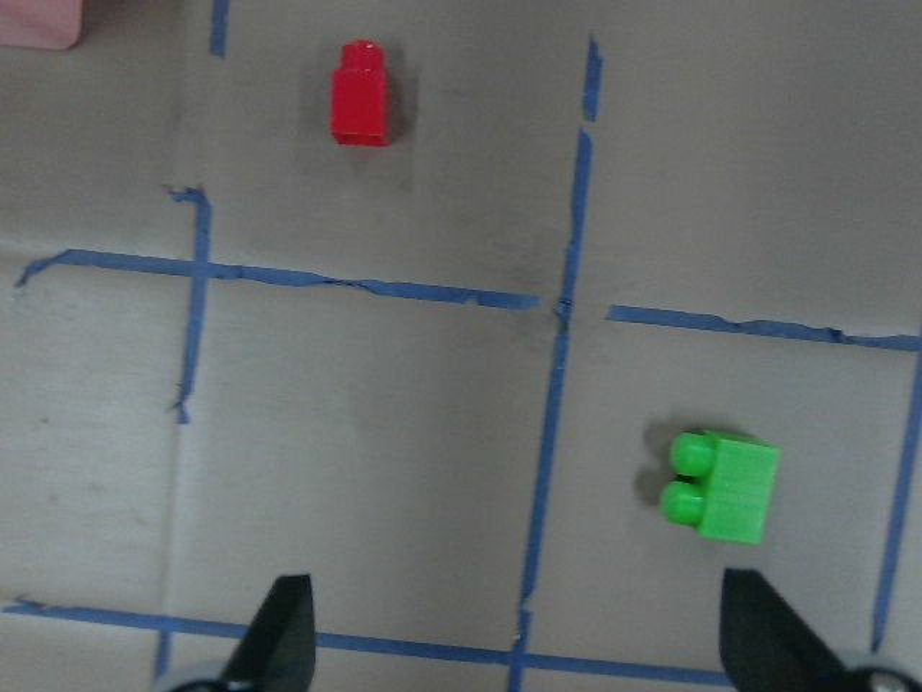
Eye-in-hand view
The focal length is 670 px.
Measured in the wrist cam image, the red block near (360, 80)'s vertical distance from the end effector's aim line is 0.19 metres up.
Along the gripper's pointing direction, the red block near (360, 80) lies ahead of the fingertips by 0.26 metres.
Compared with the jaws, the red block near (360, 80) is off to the left.
